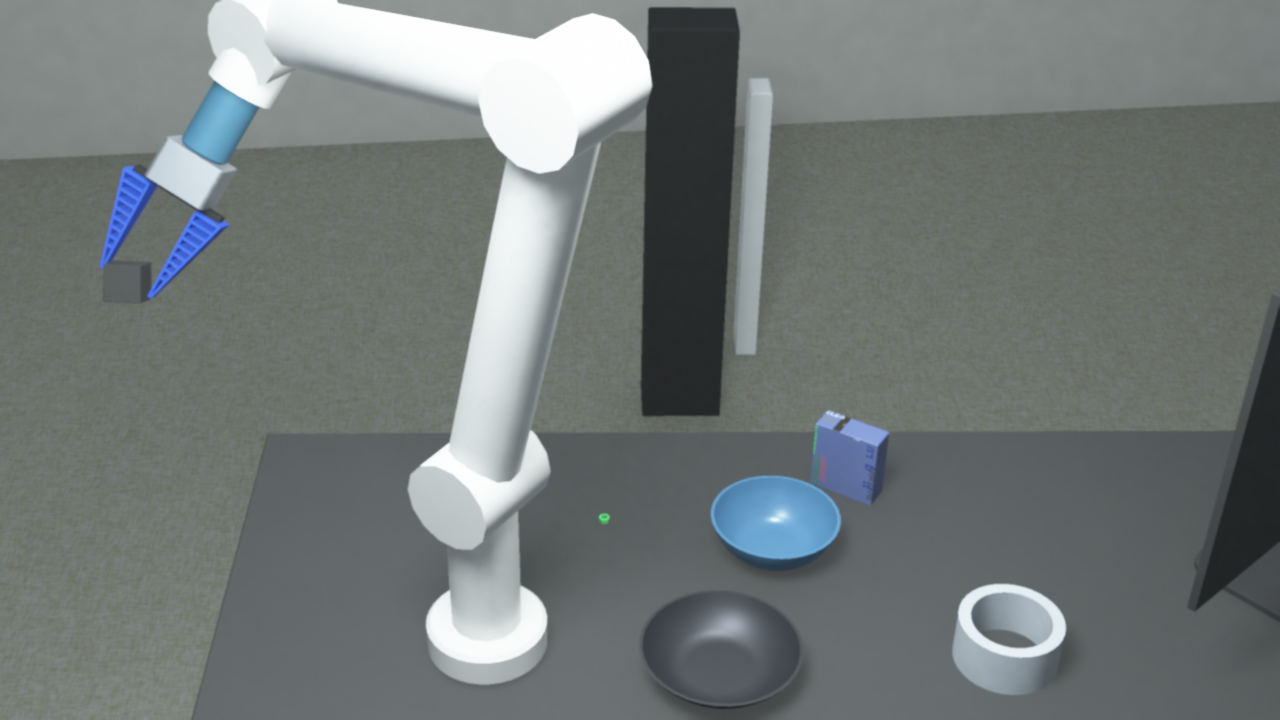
The vector from the box at x=849, y=457 to the cube at x=127, y=281 has a length of 2.5 feet.
The depth of the bowl at x=721, y=649 is 5.1 feet.
Between the box at x=849, y=457 and point x=951, y=145, the nearer to the camera turns out to be the box at x=849, y=457.
